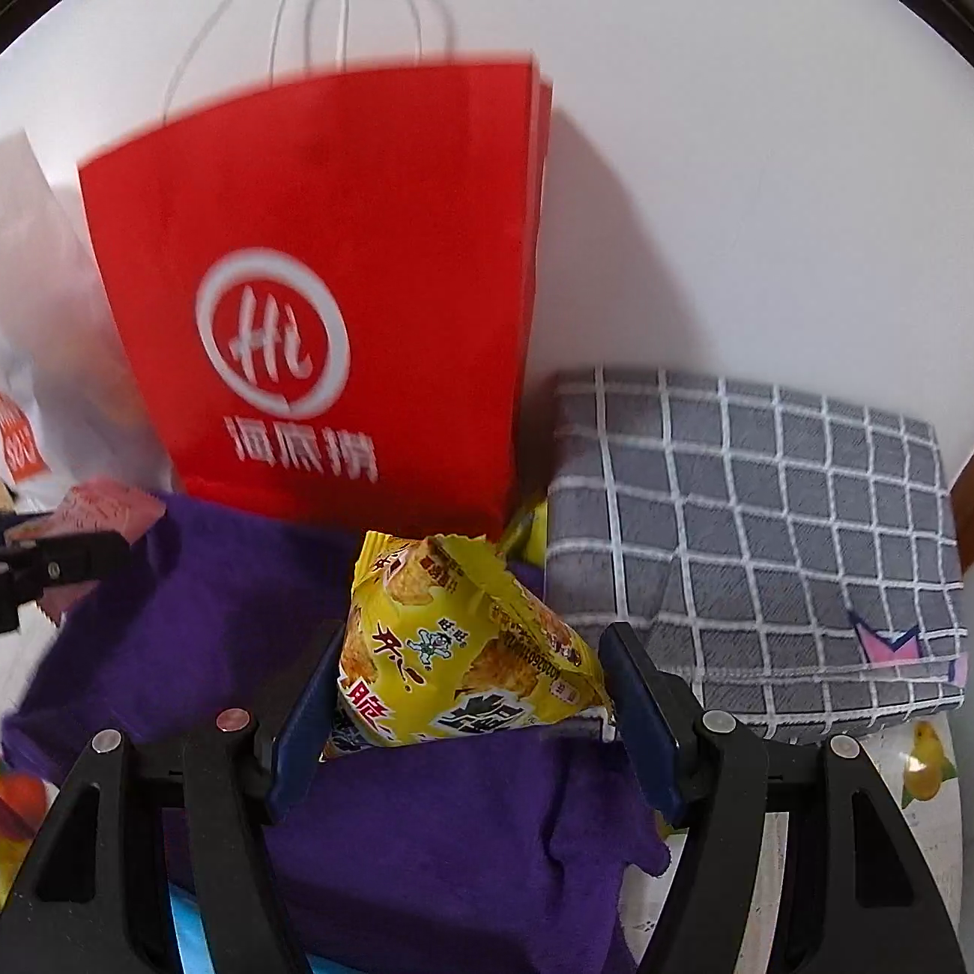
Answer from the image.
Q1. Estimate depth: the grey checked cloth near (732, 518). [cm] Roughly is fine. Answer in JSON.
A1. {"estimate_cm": 24}

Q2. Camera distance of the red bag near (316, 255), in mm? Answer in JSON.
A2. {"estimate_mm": 153}

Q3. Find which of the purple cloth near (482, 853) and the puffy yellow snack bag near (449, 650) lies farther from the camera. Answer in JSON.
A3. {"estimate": "purple cloth"}

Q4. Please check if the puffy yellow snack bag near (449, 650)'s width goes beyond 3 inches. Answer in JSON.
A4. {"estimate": false}

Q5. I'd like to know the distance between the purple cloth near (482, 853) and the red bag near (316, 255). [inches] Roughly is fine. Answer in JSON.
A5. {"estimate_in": 10}

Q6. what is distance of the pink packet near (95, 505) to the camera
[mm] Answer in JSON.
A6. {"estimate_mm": 153}

